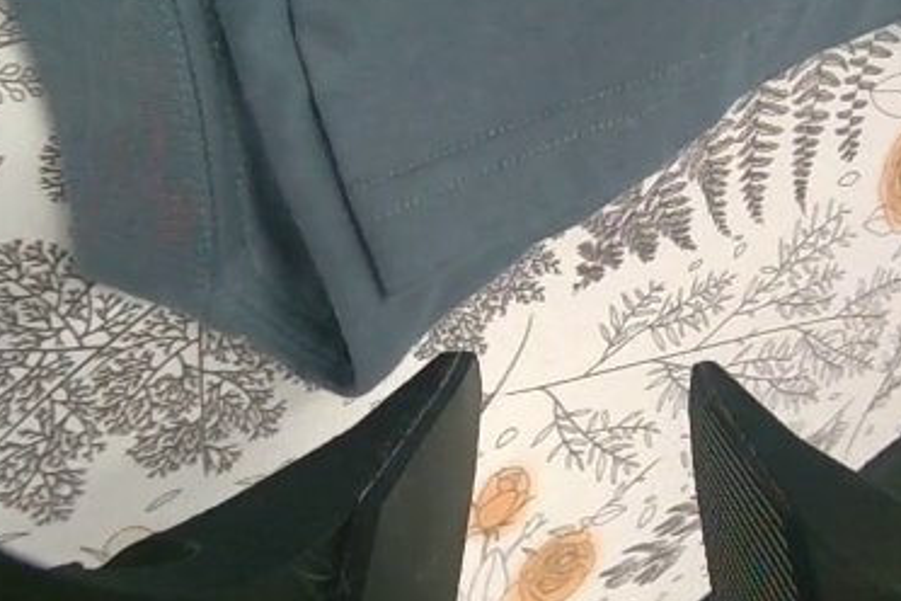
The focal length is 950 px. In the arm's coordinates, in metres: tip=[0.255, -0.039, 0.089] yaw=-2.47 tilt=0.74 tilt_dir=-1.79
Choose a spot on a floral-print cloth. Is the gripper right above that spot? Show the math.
Floral-print cloth: pixel (890, 207)
Where the gripper would land: (432, 268)
Error right in the image ≈ 0.177 m
Error up in the image ≈ -0.037 m (as if seen from straight overhead; perspective puts the point's pixel above the landing spot)
Image right, in the arm's axes = (cos(yaw), sin(yaw)) = (cos(-2.47), sin(-2.47)) = (-0.783, -0.622)
Image up, in the arm's axes = (-sin(yaw), cos(yaw)) = (0.622, -0.783)
Move = error right × image right + error up × image up = 0.177 × (-0.783, -0.622) + (-0.037) × (0.622, -0.783) = (-0.162, -0.081) m
Goal = tip + move = (0.255, -0.039) + (-0.162, -0.081) = (0.093, -0.120) m
Length of the move = √((-0.162)² + (-0.081)²) = 0.181 m
Lined up (within 0.02 m)? 0.181 ≥ 0.02, so no
